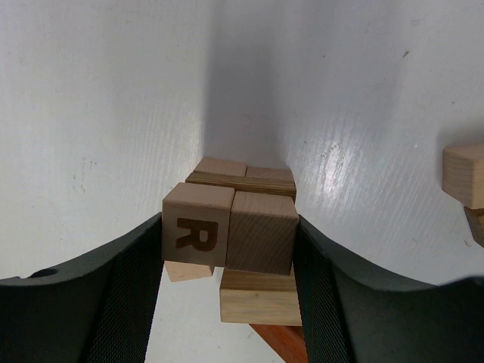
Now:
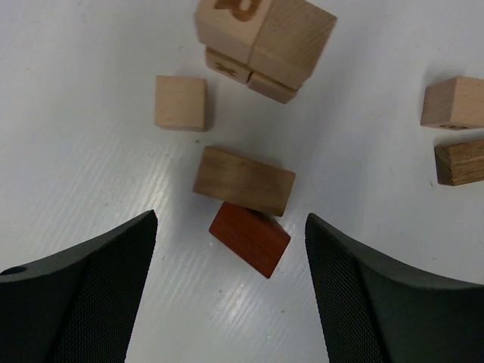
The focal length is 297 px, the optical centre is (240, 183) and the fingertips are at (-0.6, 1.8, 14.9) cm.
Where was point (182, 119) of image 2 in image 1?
[192, 273]
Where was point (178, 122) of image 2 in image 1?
[190, 277]
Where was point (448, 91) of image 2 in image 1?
[466, 173]
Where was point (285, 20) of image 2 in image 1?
[246, 238]
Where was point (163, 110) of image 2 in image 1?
[175, 271]
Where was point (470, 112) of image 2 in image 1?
out of view
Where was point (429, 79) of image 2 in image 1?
[446, 140]
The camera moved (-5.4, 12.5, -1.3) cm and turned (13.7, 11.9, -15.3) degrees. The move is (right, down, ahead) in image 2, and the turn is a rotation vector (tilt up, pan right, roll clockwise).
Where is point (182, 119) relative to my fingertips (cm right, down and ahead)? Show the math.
In image 1: (192, 273)
Lens distortion: small
With the camera's turn undone = (192, 273) rotated by (-13.7, -11.9, 15.3) degrees = (79, 339)
Shift in y = 339 - 119 = 220 px
Pixels from centre = 339 - 183 = 156 px
Depth = (focal length * move down - pixels from centre * move ahead) / shift = (297 * 12.5 - 156 * (-1.3)) / 220 = (3712.5 - (-202.8)) / 220 = 3915.3 / 220 = 17.8 cm
Right of the camera = (x - centre x) * depth / focal length = (182 - 240) * 17.8 / 297 = -3.5 cm
Down from the camera = (y - centre y) * depth / focal length = (119 - 183) * 17.8 / 297 = -3.8 cm
From the fingertips = (right, down, depth) - fingertips = (-3.5, -3.8, 17.8) - (-0.6, 1.8, 14.9) = (-2.9, -5.6, 2.9) cm
Would the fingertips close on that exact spot? no
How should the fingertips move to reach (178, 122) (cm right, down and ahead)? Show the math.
In image 1: (190, 277)
Lens distortion: small
With the camera's turn undone = (190, 277) rotated by (-13.7, -11.9, 15.3) degrees = (75, 343)
Shift in y = 343 - 122 = 221 px
Pixels from centre = 343 - 183 = 160 px
Depth = (focal length * move down - pixels from centre * move ahead) / shift = (297 * 12.5 - 160 * (-1.3)) / 221 = (3712.5 - (-208)) / 221 = 3920.5 / 221 = 17.7 cm
Right of the camera = (x - centre x) * depth / focal length = (178 - 240) * 17.7 / 297 = -3.7 cm
Down from the camera = (y - centre y) * depth / focal length = (122 - 183) * 17.7 / 297 = -3.6 cm
From the fingertips = (right, down, depth) - fingertips = (-3.7, -3.6, 17.7) - (-0.6, 1.8, 14.9) = (-3.1, -5.4, 2.8) cm
Would the fingertips close on that exact spot? no
